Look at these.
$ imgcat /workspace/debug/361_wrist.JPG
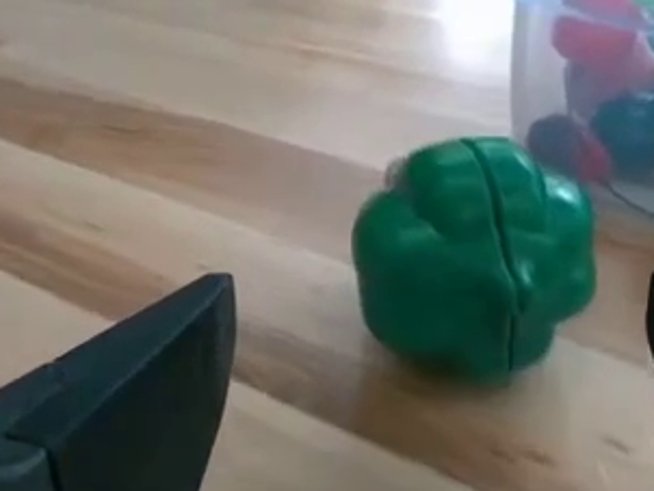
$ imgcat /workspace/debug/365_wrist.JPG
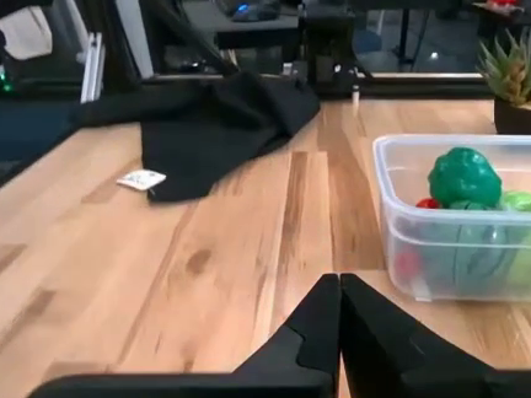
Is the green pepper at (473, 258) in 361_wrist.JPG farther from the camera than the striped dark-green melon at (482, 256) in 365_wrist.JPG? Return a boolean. False
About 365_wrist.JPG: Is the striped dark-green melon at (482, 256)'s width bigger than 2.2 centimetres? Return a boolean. True
